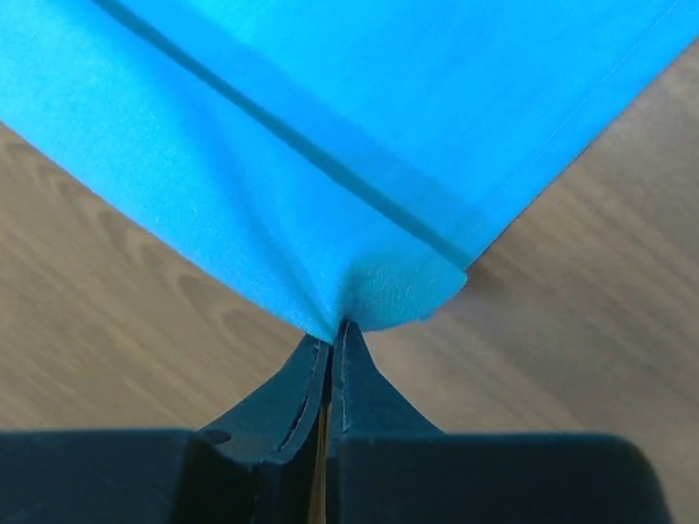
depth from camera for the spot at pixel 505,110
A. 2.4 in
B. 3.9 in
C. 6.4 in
C

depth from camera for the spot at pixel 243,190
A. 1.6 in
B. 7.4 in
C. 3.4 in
B

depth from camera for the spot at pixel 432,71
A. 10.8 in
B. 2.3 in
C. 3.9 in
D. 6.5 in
D

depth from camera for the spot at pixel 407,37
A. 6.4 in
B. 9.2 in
A

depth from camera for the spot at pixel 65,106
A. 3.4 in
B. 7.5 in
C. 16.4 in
B

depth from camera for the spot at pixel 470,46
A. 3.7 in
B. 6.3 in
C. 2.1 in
B

